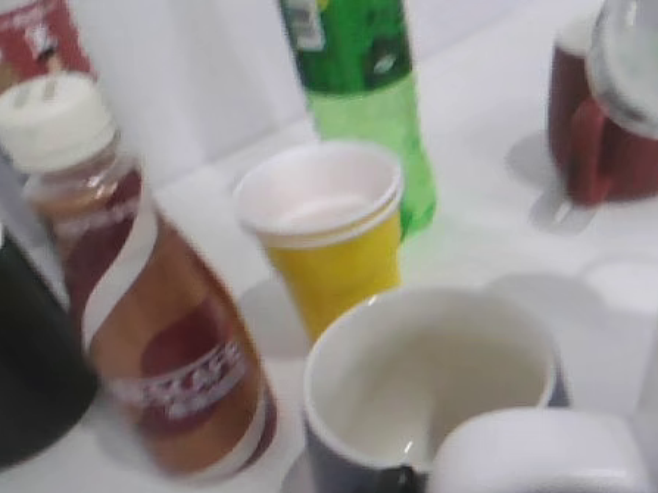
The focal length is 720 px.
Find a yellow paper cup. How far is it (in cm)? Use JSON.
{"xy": [321, 205], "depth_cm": 33.8}
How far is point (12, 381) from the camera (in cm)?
30.4
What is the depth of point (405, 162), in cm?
38.2
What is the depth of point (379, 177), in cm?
32.0
